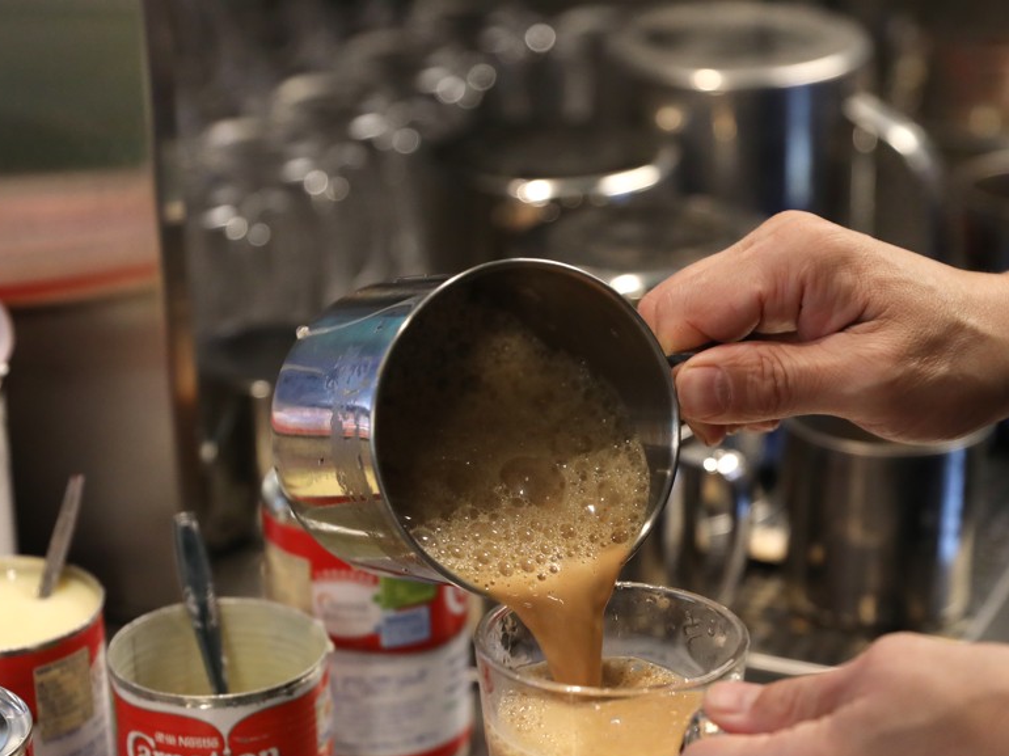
Prompt: how wide would u say the metal cup at (406, 322) is
Use a full sentence.
Response: The span of the metal cup at (406, 322) from edge to edge is 94 millimeters.

Prompt: What distance is the metal cup at (406, 322) from the camera at? Use a full sentence.
Response: The camera is separated from the metal cup at (406, 322) by 807 millimeters.

